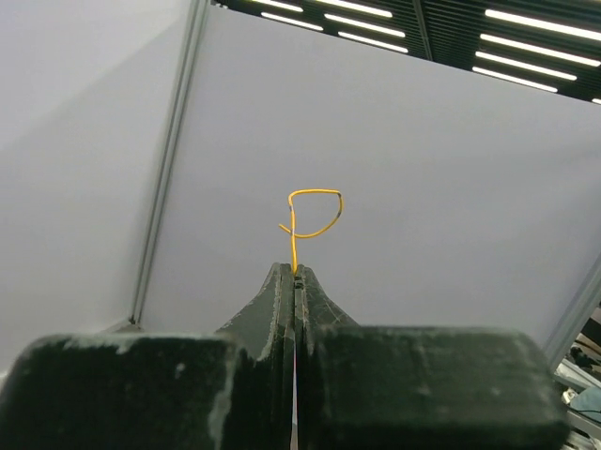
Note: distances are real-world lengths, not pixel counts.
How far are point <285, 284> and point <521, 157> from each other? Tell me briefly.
Roughly 73.1 cm in a straight line.
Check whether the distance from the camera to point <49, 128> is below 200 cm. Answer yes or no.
Yes
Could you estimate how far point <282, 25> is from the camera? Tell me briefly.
About 82.2 cm.
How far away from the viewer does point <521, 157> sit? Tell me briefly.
Estimated at 69.3 cm.
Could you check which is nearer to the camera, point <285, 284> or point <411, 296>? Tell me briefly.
That's point <285, 284>.
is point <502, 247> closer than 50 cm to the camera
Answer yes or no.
No
